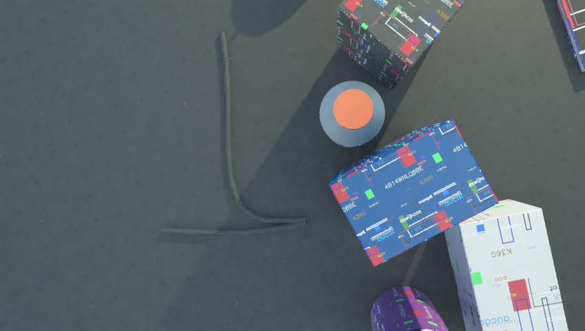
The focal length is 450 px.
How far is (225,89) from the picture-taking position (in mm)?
478

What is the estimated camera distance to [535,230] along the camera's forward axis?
0.381m

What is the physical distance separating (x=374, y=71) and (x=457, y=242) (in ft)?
0.584

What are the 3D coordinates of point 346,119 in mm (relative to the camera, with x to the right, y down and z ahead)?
(41, -35, 343)

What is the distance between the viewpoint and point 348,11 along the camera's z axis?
33.8 cm

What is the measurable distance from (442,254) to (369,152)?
128mm

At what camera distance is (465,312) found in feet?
1.451

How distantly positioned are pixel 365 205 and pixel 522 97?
245mm

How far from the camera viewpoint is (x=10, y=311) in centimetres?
51.8

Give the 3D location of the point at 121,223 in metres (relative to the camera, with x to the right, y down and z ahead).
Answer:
(-0.189, 0.064, 0.501)

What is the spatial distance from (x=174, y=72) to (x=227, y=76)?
0.061 metres

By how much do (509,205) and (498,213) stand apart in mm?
31

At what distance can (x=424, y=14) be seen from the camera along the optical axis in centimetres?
33.2

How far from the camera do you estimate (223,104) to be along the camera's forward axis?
1.589ft

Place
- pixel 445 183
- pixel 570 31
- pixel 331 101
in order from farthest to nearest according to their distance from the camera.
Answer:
1. pixel 570 31
2. pixel 331 101
3. pixel 445 183

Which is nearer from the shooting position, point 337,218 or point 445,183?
point 445,183

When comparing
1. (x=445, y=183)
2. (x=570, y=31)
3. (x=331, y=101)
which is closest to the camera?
(x=445, y=183)

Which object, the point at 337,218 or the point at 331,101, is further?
the point at 337,218

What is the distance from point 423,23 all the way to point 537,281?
23.4cm

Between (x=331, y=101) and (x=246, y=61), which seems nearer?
(x=331, y=101)

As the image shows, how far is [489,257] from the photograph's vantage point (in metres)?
0.385

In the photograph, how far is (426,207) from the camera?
0.308 metres

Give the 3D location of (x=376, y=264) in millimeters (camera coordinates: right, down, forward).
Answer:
(58, 68, 312)
